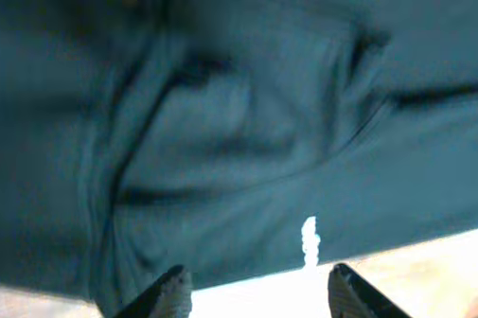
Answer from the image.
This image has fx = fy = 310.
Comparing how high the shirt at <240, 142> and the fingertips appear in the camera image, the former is higher.
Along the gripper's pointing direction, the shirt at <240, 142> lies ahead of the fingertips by 12.5 cm.
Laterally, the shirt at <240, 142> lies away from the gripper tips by 1.3 cm left.
